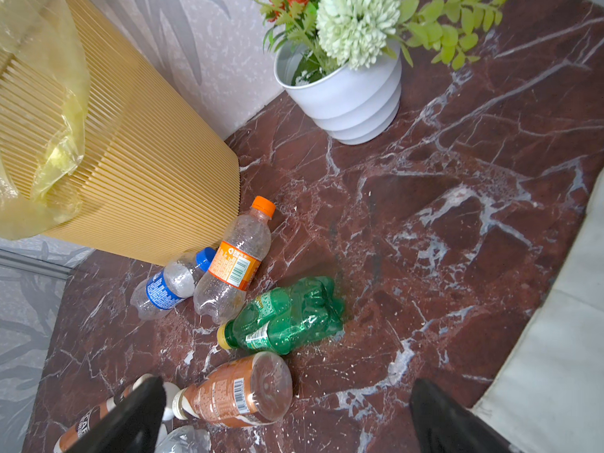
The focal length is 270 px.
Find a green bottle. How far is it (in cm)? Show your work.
Pixel: (292, 315)
Opposite edges: (268, 291), (292, 349)
Size in the image = √((292 − 268)² + (349 − 291)²) = 63 px
True size ≈ 6.3 cm
Depth = focal length × true size ÷ size in the image = 270 × 6.3 ÷ 63 = 27.0 cm
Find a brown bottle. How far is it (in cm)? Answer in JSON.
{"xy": [245, 394], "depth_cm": 23.5}
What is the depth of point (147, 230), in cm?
35.2
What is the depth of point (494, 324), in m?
0.207
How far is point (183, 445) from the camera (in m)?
0.284
